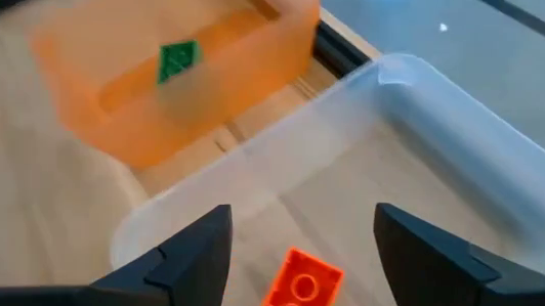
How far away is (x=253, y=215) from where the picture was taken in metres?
0.22

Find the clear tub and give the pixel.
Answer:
[474,160]

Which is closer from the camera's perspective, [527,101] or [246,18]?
[246,18]

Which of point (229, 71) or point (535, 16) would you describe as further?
point (535, 16)

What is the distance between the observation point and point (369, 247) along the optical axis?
0.20 m

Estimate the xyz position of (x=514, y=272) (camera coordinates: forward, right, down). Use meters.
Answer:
(0.061, 0.046, 0.023)

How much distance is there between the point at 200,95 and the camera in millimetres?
224

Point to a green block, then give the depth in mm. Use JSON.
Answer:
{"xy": [177, 59], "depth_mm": 270}

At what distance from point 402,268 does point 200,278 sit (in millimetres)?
51

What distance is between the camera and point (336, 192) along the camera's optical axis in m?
0.22

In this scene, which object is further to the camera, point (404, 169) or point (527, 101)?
point (527, 101)

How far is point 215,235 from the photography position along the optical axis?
83 millimetres

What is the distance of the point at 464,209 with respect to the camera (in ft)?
0.66

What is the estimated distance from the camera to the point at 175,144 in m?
0.24

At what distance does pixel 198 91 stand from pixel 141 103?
1.46 inches

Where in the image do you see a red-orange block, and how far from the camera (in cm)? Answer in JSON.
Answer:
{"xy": [290, 298], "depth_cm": 16.9}

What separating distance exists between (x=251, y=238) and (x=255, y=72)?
11.6 centimetres

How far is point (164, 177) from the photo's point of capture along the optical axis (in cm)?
24.2

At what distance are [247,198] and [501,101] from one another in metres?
1.24

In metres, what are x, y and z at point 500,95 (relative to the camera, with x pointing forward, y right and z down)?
(1.152, 0.803, -0.202)
